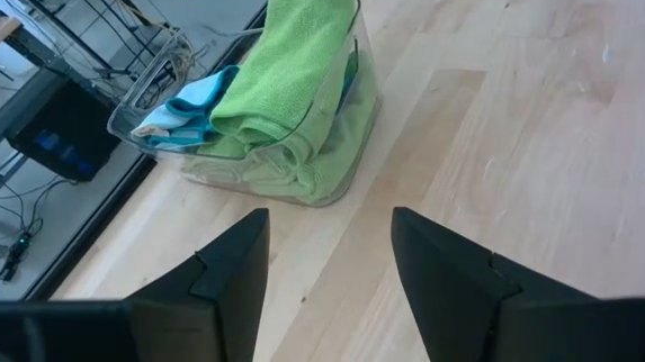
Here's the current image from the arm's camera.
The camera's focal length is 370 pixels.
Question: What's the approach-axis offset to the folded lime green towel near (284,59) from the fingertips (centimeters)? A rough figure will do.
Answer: 23 centimeters from the fingertips.

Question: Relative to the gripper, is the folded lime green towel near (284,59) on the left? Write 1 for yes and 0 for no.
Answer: 1

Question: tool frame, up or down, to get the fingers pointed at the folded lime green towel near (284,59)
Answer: The gripper should go up.

